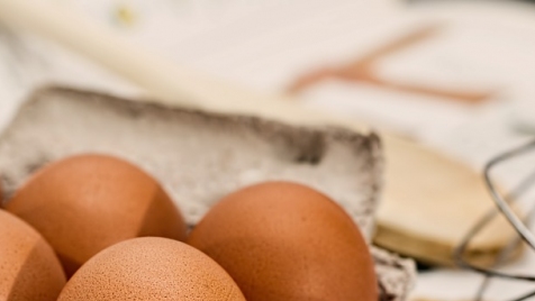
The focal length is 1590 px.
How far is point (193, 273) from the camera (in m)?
0.344
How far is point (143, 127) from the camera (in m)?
0.446
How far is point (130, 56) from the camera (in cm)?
56.2
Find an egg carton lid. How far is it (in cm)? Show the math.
Location: (192, 151)
Edges: (7, 127), (381, 174)
Apparent size = sqrt((381 - 7)^2 + (174 - 127)^2) = 377 px
True size: about 10.3 cm
Depth = focal length * true size / apparent size = 1590 * 10.3 / 377 = 43.4 cm
